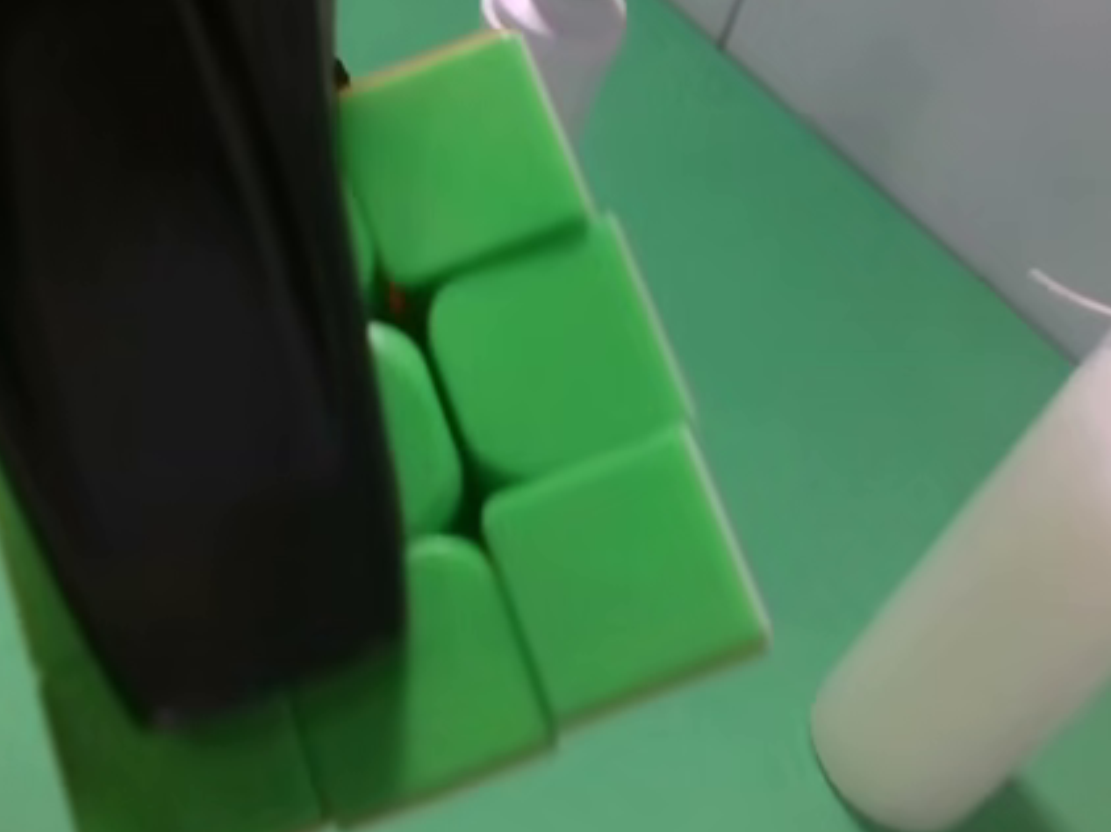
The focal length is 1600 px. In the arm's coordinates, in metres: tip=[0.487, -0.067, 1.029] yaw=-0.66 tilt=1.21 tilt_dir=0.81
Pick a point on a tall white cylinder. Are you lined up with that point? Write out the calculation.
Tall white cylinder: pixel (1046, 596)
Where the gripper would land if lowered straight down: (475, 718)
Error right in the picture ≈ 0.164 m
Error up in the picture ≈ 0.123 m
Picture right, in the arm's axes = (cos(yaw), sin(yaw)) = (cos(-0.66), sin(-0.66)) = (0.790, -0.613)
Picture up, in the arm's axes = (-sin(yaw), cos(yaw)) = (0.613, 0.790)
Move = error right × picture right + error up × picture up = 0.164 × (0.790, -0.613) + 0.123 × (0.613, 0.790) = (0.205, -0.003) m
Goal = tip + move = (0.487, -0.067) + (0.205, -0.003) = (0.692, -0.070) m
Length of the move = √(0.205² + (-0.003)²) = 0.205 m
Lined up (within 0.02 m)? 0.205 ≥ 0.02, so no
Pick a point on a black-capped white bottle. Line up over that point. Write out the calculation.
Black-capped white bottle: pixel (559, 3)
Where the gripper would land if lowered straight down: (475, 718)
Error right in the picture ≈ 0.064 m
Error up in the picture ≈ 0.283 m
Picture right, in the arm's axes = (cos(yaw), sin(yaw)) = (cos(-0.66), sin(-0.66)) = (0.790, -0.613)
Picture up, in the arm's axes = (-sin(yaw), cos(yaw)) = (0.613, 0.790)
Move = error right × picture right + error up × picture up = 0.064 × (0.790, -0.613) + 0.283 × (0.613, 0.790) = (0.224, 0.184) m
Goal = tip + move = (0.487, -0.067) + (0.224, 0.184) = (0.711, 0.117) m
Length of the move = √(0.224² + 0.184²) = 0.290 m
Lined up before moving (within 0.02 m)? 0.290 ≥ 0.02, so no
